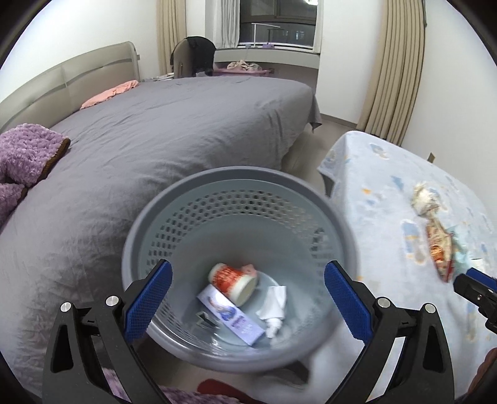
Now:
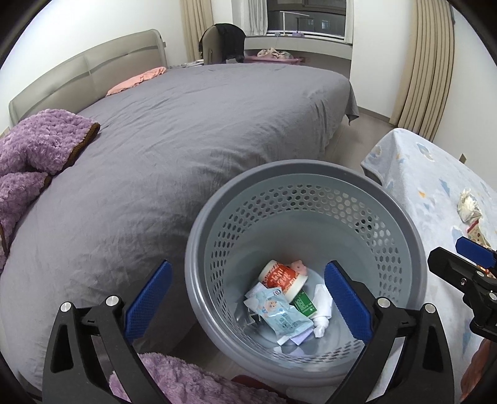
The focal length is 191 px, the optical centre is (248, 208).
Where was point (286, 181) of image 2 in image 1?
[221, 186]
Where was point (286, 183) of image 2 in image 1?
[221, 189]
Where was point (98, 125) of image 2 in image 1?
[68, 140]
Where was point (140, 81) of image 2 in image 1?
[113, 94]
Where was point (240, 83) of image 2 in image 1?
[199, 97]
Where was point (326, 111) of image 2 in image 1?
[282, 120]
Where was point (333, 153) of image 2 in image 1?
[296, 161]
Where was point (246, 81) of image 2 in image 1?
[205, 95]
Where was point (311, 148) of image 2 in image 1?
[264, 156]
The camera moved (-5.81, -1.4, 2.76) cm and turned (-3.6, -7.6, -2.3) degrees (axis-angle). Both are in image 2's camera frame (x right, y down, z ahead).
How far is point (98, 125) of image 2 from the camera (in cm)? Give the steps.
Same point in image 1: (68, 140)
Lens distortion: too large to triangulate
Depth by eye ≈ 39.4 cm
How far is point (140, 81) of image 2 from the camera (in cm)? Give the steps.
Same point in image 1: (113, 94)
Lens distortion: too large to triangulate
Depth by eye ≈ 128.1 cm
